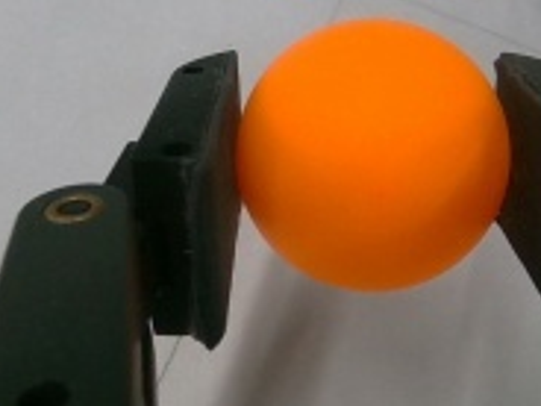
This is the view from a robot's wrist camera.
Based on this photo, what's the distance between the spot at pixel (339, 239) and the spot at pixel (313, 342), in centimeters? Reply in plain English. From the spot at pixel (339, 239) to the spot at pixel (313, 342) it is 6.2 centimetres.
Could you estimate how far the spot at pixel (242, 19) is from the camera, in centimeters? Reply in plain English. From where the picture was taken, the spot at pixel (242, 19) is about 16.7 centimetres away.
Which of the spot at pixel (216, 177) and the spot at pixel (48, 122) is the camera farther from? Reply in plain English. Between the spot at pixel (48, 122) and the spot at pixel (216, 177), the one that lies farther from the camera is the spot at pixel (48, 122).
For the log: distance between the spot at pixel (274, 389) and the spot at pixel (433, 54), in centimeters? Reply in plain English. The straight-line distance between the spot at pixel (274, 389) and the spot at pixel (433, 54) is 8.0 centimetres.
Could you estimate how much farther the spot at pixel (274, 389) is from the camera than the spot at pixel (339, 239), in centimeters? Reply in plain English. The extra depth of the spot at pixel (274, 389) over the spot at pixel (339, 239) is 5.3 centimetres.
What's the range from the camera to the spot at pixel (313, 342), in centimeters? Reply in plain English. From the viewpoint of this photo, the spot at pixel (313, 342) is 13.8 centimetres away.
